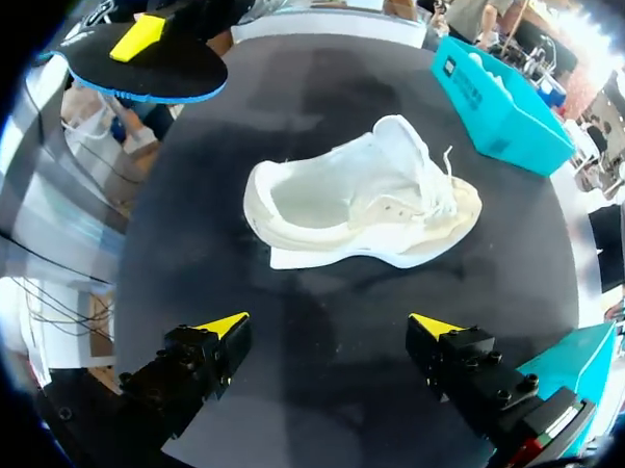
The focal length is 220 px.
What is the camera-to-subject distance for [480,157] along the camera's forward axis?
322 mm

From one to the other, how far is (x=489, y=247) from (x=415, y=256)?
15.7cm

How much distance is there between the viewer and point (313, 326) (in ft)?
0.759

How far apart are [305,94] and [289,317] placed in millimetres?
404

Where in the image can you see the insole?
(148, 60)

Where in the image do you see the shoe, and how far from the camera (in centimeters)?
(361, 201), 24.1 centimeters

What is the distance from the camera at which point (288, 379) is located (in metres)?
0.209

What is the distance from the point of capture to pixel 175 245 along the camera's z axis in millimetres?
268

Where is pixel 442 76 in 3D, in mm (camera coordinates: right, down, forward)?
(336, -428, 394)

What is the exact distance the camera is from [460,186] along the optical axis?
0.716ft

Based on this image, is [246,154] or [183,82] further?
[246,154]

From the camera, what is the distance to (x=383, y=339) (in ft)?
0.732

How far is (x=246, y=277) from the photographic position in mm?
253

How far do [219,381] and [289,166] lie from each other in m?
0.176

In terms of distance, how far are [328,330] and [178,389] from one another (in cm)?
20.4

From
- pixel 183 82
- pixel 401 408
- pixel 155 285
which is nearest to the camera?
pixel 183 82

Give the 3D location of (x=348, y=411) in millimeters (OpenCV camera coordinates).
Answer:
(38, 208, 192)

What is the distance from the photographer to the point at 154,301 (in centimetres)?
24.0

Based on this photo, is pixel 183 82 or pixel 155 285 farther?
pixel 155 285
